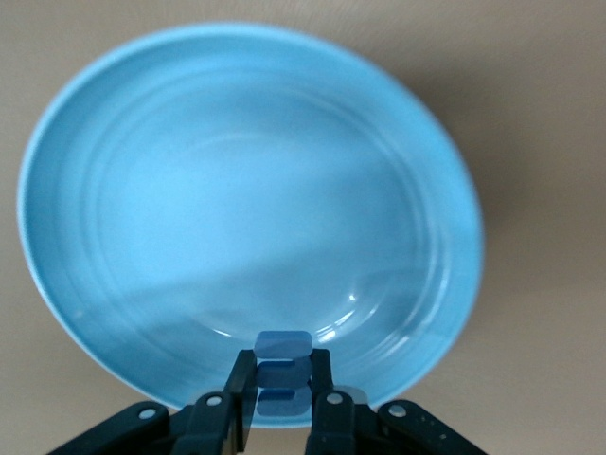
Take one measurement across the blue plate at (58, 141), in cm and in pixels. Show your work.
Actual size ≈ 18.6 cm
Edges: (18, 218), (479, 213)
Size in the image = sqrt((479 - 18)^2 + (218 - 213)^2) = 461 px
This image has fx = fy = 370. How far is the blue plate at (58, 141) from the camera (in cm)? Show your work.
Depth = focal length * actual size / size in the image = 370 * 18.6 / 461 = 14.9 cm
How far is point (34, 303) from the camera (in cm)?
20.8
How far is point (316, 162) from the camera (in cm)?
15.3
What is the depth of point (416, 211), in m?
0.156
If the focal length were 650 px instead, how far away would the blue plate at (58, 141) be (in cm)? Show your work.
Depth = focal length * actual size / size in the image = 650 * 18.6 / 461 = 26.2 cm
